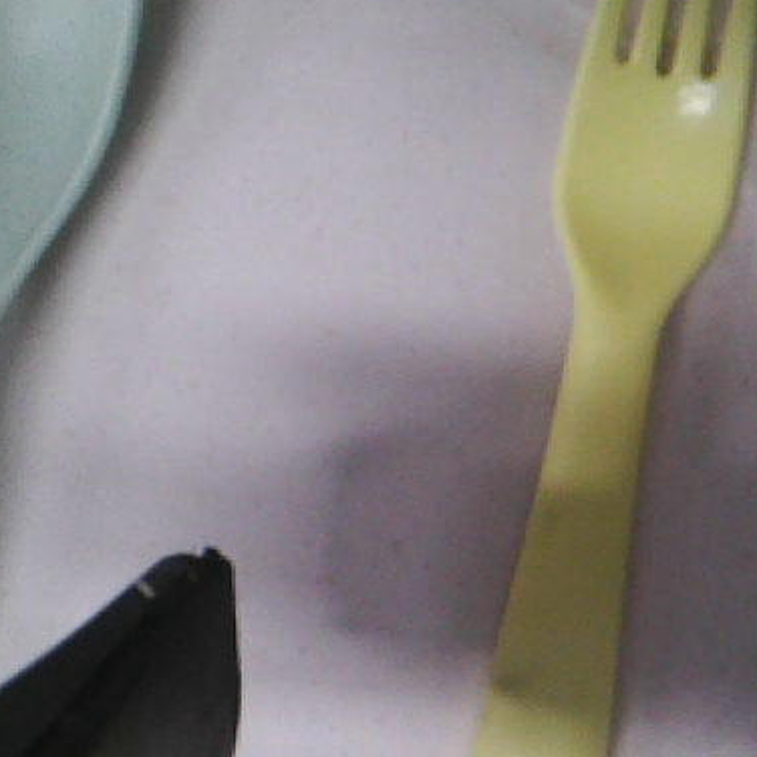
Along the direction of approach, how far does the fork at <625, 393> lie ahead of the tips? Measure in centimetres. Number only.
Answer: 3.0
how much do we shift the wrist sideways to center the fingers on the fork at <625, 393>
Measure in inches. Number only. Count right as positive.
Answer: 0.6
